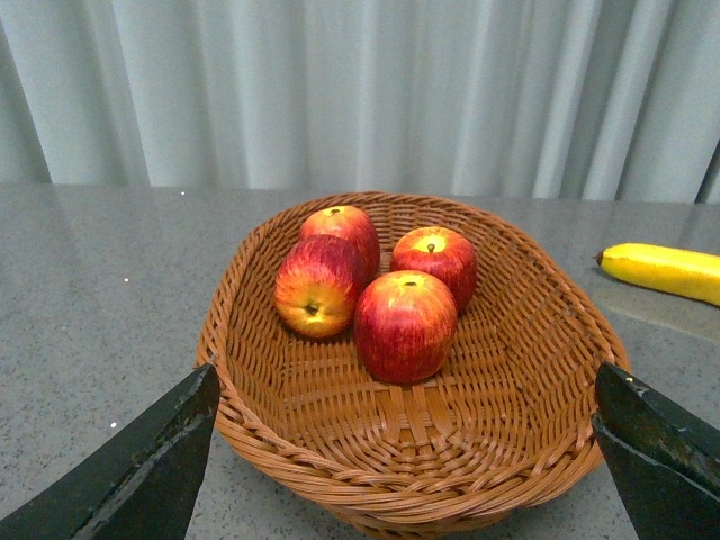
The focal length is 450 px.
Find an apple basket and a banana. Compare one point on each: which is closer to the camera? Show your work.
Apple basket: at (433, 458), depth: about 24.6 cm
Banana: at (673, 270), depth: about 41.4 cm
Depths: 24.6 < 41.4
Answer: apple basket
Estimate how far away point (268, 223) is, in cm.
38.5
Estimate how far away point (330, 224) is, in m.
0.36
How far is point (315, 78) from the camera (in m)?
0.62
